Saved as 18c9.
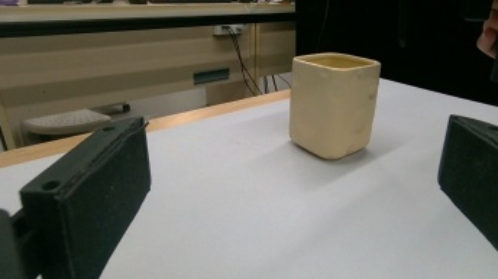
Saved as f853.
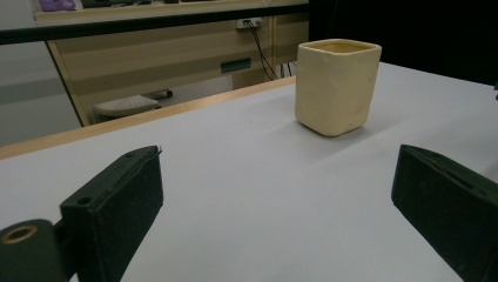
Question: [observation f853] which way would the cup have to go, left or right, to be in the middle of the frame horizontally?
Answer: left

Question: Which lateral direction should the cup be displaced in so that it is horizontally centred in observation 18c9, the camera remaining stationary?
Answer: left

